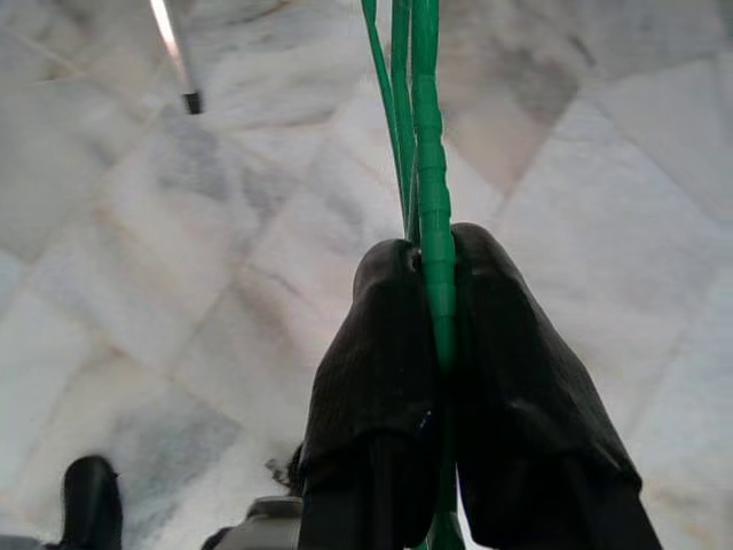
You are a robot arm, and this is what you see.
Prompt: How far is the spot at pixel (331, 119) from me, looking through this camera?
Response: approx. 759 millimetres

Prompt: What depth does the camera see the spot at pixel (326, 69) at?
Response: approx. 791 millimetres

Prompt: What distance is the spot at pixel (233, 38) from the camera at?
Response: approx. 812 millimetres

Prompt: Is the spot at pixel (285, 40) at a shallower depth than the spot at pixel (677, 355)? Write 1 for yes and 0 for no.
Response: 0

